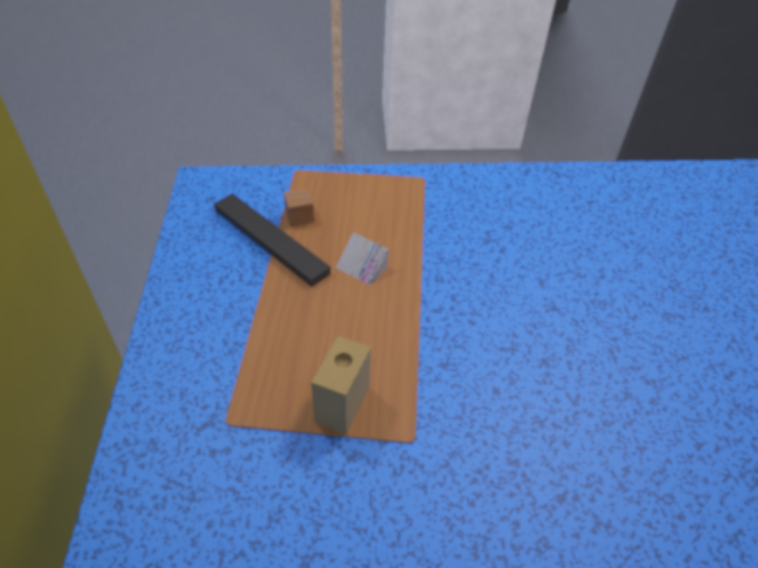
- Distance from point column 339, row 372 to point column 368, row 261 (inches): 8.7 inches
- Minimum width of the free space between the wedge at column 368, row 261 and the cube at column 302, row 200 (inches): 3.1 inches
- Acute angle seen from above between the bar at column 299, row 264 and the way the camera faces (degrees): 48°
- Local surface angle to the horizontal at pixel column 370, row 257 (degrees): 39°
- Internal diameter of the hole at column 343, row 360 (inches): 0.7 inches
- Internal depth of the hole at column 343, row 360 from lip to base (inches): 0.3 inches
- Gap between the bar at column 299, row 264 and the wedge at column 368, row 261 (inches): 0.5 inches
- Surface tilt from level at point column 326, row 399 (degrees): 90°
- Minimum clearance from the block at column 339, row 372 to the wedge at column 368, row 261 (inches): 5.7 inches
